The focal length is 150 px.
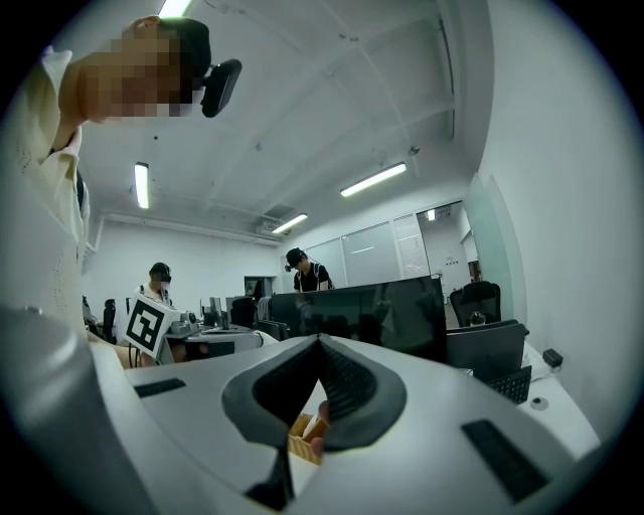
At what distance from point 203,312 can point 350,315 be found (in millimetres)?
2953

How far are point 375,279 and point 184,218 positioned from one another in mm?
4644

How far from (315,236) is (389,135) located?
2785mm

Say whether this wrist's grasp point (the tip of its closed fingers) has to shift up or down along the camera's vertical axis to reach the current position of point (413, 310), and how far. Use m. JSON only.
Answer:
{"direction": "down", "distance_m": 0.102}

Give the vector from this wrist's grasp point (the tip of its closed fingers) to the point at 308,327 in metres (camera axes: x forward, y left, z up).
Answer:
(0.548, 0.055, -0.251)

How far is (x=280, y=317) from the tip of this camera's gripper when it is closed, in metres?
1.341

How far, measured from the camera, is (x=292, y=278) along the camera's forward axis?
4328 mm

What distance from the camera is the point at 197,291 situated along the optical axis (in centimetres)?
303.3

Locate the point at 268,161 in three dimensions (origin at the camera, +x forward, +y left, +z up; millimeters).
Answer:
(2481, 1015, 1869)

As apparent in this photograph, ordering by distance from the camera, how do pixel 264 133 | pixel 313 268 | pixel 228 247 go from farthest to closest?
pixel 228 247
pixel 264 133
pixel 313 268

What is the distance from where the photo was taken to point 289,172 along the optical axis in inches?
112.43

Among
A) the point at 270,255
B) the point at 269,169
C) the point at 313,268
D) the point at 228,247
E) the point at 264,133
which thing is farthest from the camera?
the point at 270,255

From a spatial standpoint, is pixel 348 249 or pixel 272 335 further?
pixel 348 249

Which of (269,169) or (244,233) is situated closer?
(269,169)

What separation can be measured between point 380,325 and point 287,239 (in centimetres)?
443.3

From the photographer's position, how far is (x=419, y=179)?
8.028 ft

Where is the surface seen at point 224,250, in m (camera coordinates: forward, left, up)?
(3.750, 2.660, 0.260)

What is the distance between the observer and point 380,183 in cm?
293.3

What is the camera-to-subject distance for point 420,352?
0.375 meters

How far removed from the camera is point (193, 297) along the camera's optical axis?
293.0cm

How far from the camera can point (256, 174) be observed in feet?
8.891

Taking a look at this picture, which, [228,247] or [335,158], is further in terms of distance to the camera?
[228,247]

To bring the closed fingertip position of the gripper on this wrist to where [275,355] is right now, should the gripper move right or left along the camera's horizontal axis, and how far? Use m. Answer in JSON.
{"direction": "left", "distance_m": 0.019}

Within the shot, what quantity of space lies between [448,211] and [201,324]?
4.912 metres

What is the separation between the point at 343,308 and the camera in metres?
0.570

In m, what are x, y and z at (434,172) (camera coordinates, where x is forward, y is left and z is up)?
(2.258, -2.127, 1.671)

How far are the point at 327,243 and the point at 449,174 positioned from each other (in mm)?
2969
